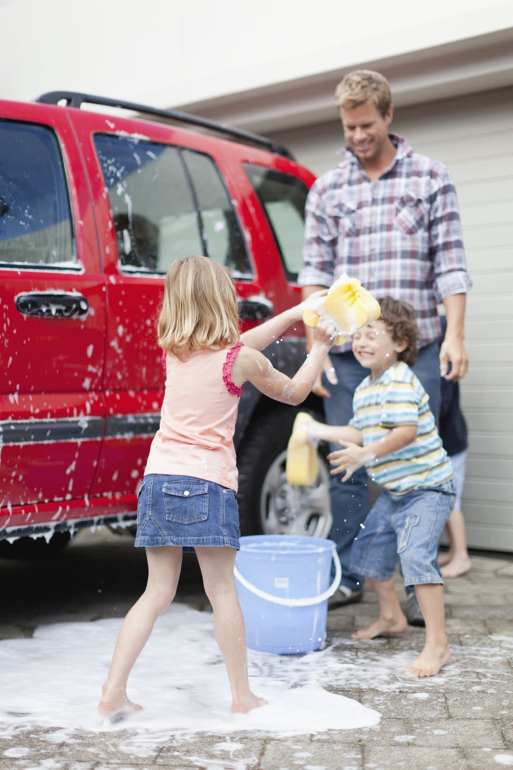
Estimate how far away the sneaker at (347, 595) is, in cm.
438.7
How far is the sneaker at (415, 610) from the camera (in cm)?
411.7
